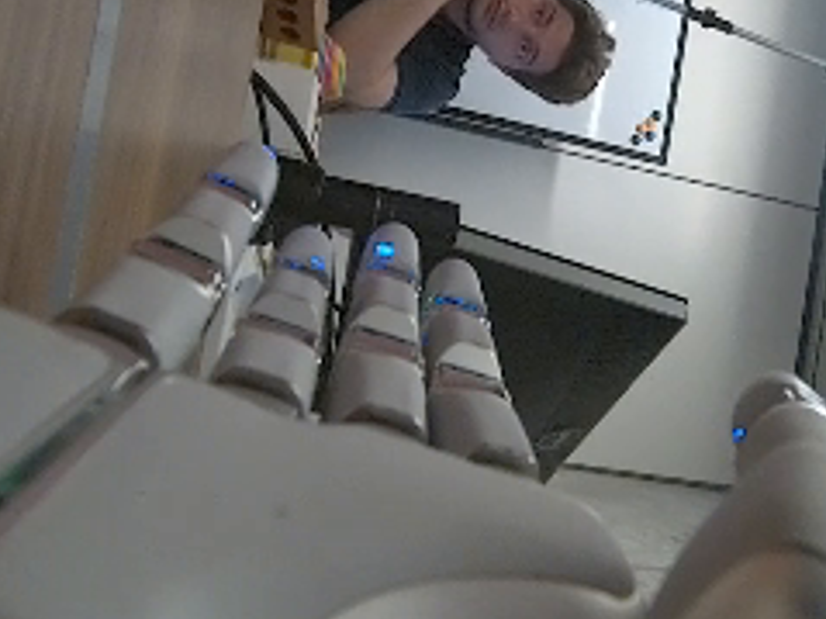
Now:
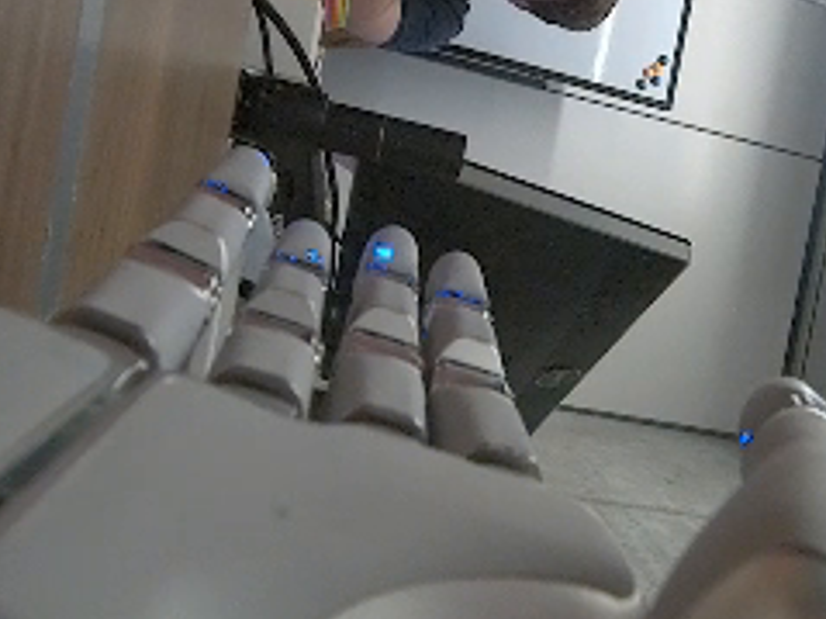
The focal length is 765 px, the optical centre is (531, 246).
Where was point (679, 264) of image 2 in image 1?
[677, 322]
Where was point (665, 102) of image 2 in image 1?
[660, 156]
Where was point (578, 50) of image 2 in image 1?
[572, 109]
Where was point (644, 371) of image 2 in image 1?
[647, 428]
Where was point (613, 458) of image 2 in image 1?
[618, 517]
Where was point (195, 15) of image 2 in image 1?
[194, 95]
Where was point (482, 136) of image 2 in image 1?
[476, 202]
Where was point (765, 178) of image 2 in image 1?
[761, 229]
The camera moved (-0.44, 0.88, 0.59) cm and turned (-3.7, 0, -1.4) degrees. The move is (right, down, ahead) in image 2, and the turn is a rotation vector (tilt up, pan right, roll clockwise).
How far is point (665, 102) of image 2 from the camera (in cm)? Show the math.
In image 1: (660, 156)
Lens distortion: small, but non-square pixels can throw off triangulation
Estimated depth ≈ 215.7 cm
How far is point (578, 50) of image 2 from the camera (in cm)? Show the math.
In image 1: (572, 109)
Lens distortion: small, but non-square pixels can throw off triangulation
Estimated depth ≈ 210.0 cm
